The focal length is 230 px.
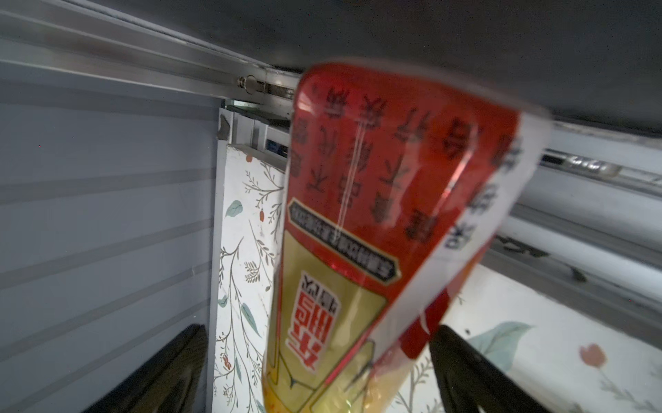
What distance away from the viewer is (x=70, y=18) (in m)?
0.12

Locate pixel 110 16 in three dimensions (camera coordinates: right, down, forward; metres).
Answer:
(-0.112, -0.093, 0.124)

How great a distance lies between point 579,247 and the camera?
0.308ft

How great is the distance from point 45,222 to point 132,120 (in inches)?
3.38

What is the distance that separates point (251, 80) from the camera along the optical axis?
195mm

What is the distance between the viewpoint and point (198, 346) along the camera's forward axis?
93 mm

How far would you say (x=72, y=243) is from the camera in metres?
0.17

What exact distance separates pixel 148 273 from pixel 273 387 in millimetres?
201

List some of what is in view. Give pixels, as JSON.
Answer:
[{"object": "amber bottle", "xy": [358, 214]}]

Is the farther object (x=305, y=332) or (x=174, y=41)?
(x=174, y=41)

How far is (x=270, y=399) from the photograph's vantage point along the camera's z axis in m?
0.10

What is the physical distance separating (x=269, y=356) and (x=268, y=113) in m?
0.17

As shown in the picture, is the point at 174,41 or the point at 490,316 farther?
the point at 174,41

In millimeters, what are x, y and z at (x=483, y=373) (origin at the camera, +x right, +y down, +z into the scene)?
(47, 47, 67)

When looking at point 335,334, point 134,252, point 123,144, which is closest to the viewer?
point 335,334

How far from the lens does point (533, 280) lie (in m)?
0.09

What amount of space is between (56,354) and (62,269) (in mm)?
77

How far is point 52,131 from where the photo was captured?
0.15m
